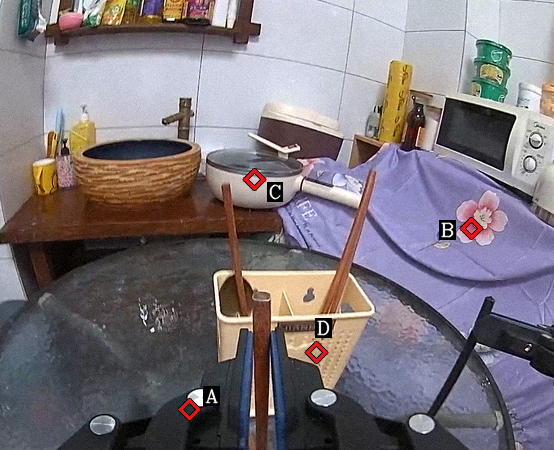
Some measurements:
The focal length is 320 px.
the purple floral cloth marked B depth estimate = 0.775 m
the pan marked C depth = 0.815 m
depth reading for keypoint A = 0.070 m
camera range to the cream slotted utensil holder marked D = 0.280 m
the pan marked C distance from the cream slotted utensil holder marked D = 0.593 m
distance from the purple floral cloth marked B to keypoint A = 0.910 m
